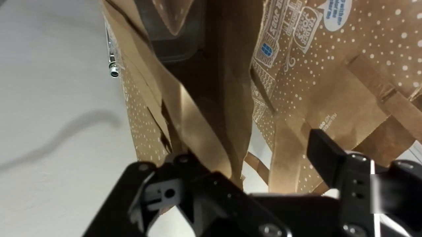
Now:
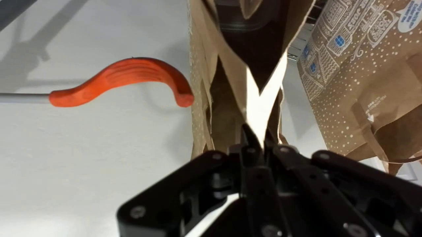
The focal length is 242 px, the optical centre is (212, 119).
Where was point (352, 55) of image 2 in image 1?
[285, 65]
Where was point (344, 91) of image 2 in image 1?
[287, 109]
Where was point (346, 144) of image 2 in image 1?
[308, 177]
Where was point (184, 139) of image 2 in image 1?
hidden
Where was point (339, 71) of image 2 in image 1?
[276, 85]
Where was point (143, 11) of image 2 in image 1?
[34, 61]
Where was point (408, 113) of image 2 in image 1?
[369, 135]
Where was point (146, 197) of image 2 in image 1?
on the gripper
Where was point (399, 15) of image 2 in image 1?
[322, 10]
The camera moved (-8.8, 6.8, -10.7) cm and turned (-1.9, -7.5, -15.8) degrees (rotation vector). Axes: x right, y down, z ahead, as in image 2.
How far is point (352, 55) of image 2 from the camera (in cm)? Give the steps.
Same point in image 1: (285, 65)
Lens distortion: small
With the camera's turn undone = (285, 65) rotated by (1.9, 7.5, 15.8) degrees = (336, 81)
Shift in y = 81 - 55 = 26 px
Pixels from centre = 81 - 119 = -38 px
Depth = (focal length * move down - pixels from centre * move ahead) / shift = (242 * 6.8 - (-38) * (-10.7)) / 26 = (1645.6 - 406.6) / 26 = 1239 / 26 = 47.7 cm
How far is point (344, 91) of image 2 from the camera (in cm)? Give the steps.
Same point in image 1: (287, 109)
Lens distortion: small
With the camera's turn undone = (287, 109) rotated by (1.9, 7.5, 15.8) degrees = (324, 127)
Shift in y = 127 - 91 = 36 px
Pixels from centre = 127 - 119 = 8 px
Depth = (focal length * move down - pixels from centre * move ahead) / shift = (242 * 6.8 - 8 * (-10.7)) / 36 = (1645.6 - (-85.6)) / 36 = 1731.2 / 36 = 48.1 cm
